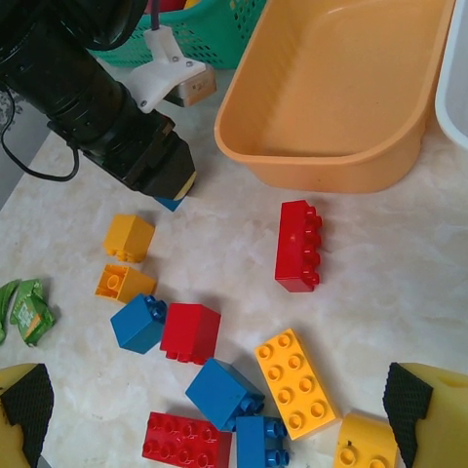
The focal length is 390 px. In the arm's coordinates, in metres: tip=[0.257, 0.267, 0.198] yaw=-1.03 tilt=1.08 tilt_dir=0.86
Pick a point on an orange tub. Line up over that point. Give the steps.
Orange tub: at (327, 106)
Going straight down, the gripper lands at: (370, 430)
Offset right in the picture: about 0.015 m, ignoring height (the point only appears left of the landing spot because of the viewpoint)
Offset up in the picture: about 0.271 m
Picture right, in the arm's axes = (cos(yaw), sin(yaw)) = (cos(-1.03), sin(-1.03)) = (0.515, -0.857)
Picture up, in the arm's axes = (-sin(yaw), cos(yaw)) = (0.857, 0.515)
Move = offset right * picture right + offset up * picture up = 0.015 * (0.515, -0.857) + 0.271 * (0.857, 0.515) = (0.240, 0.127) m
Goal = tip + move = (0.257, 0.267) + (0.240, 0.127) = (0.497, 0.394) m
Distance to move = sqrt(0.240^2 + 0.127^2) = 0.272 m
Lined up to begin with (within 0.02 m)? 0.272 >= 0.02, so no
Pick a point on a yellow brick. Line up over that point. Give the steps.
Yellow brick: at (307, 409)
Going straight down, the gripper lands at: (370, 430)
Offset right in the picture: about -0.035 m
Offset up in the picture: about 0.014 m
Picture right, in the arm's axes = (cos(yaw), sin(yaw)) = (cos(-1.03), sin(-1.03)) = (0.515, -0.857)
Picture up, in the arm's axes = (-sin(yaw), cos(yaw)) = (0.857, 0.515)
Move = offset right * picture right + offset up * picture up = -0.035 * (0.515, -0.857) + 0.014 * (0.857, 0.515) = (-0.006, 0.037) m
Goal = tip + move = (0.257, 0.267) + (-0.006, 0.037) = (0.251, 0.304) m
Distance to move = sqrt((-0.006)^2 + 0.037^2) = 0.037 m
Lined up to begin with (within 0.02 m)? 0.037 >= 0.02, so no
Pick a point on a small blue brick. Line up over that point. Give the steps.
Small blue brick: at (222, 394)
Going straight down, the gripper lands at: (370, 430)
Offset right in the picture: about -0.088 m
Offset up in the picture: about 0.026 m
Picture right, in the arm's axes = (cos(yaw), sin(yaw)) = (cos(-1.03), sin(-1.03)) = (0.515, -0.857)
Picture up, in the arm's axes = (-sin(yaw), cos(yaw)) = (0.857, 0.515)
Move = offset right * picture right + offset up * picture up = -0.088 * (0.515, -0.857) + 0.026 * (0.857, 0.515) = (-0.023, 0.089) m
Goal = tip + move = (0.257, 0.267) + (-0.023, 0.089) = (0.234, 0.356) m
Distance to move = sqrt((-0.023)^2 + 0.089^2) = 0.092 m
Lined up to begin with (within 0.02 m)? 0.092 >= 0.02, so no
